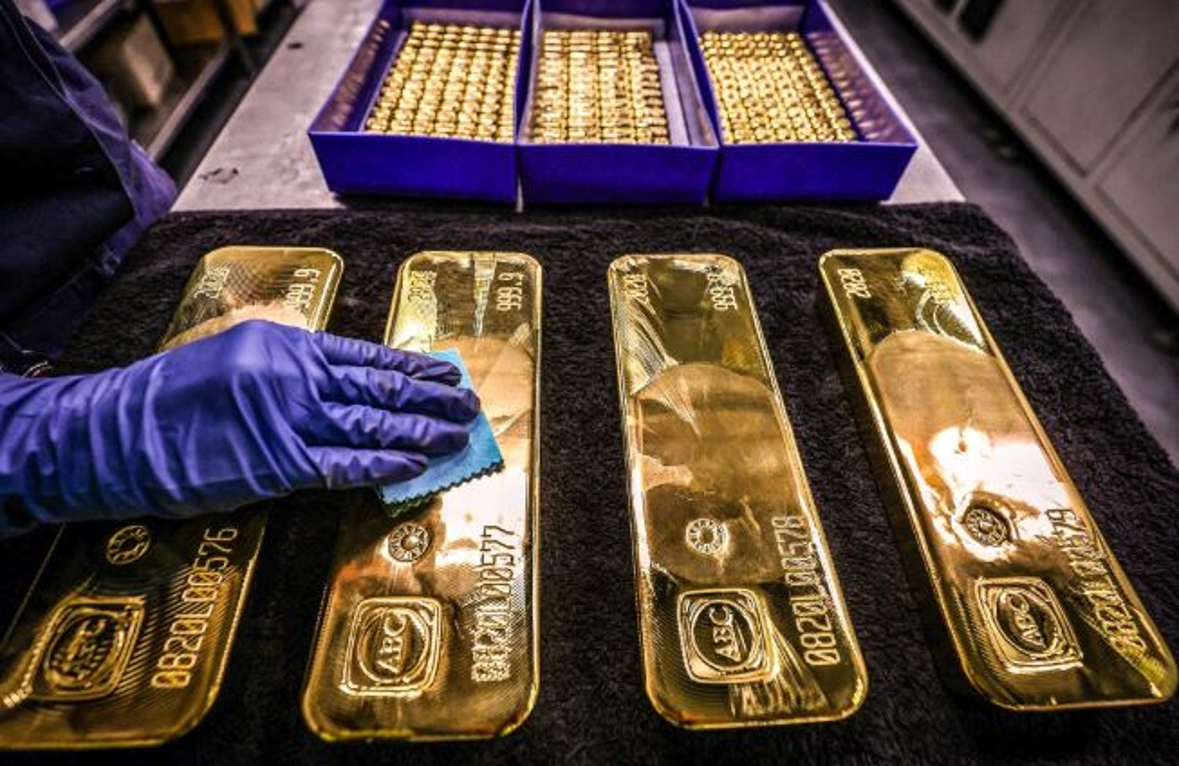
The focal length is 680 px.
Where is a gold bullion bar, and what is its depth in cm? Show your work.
Pixel: (448, 550)
Endpoints: (408, 737), (499, 253)
Apparent size = √((499 - 408)² + (737 - 253)²) = 492 px
Actual size ≈ 20.7 cm
Depth = focal length × actual size / apparent size = 680 × 20.7 / 492 = 28.6 cm
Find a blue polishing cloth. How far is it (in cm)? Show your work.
Pixel: (452, 463)
Endpoints: (394, 515), (481, 412)
Apparent size = √((481 - 394)² + (515 - 412)²) = 135 px
Actual size ≈ 6.2 cm
Depth = focal length × actual size / apparent size = 680 × 6.2 / 135 = 31.2 cm
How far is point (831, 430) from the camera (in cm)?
35.7
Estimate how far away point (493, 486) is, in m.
0.313
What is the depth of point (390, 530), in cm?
29.9
